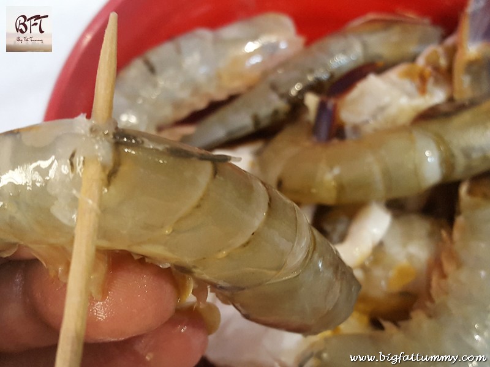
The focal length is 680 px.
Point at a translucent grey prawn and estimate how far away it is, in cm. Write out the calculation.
Pixel: (315, 74)
Opposite edges: (182, 140), (423, 21)
Size in pixels = √((423 - 182)² + (140 - 21)²) = 269 px
Actual size ≈ 8.5 cm
Distance = focal length × actual size / size in pixels = 680 × 8.5 / 269 = 21.5 cm
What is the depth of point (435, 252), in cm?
19.5
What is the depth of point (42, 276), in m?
0.147
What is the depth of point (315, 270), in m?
0.143
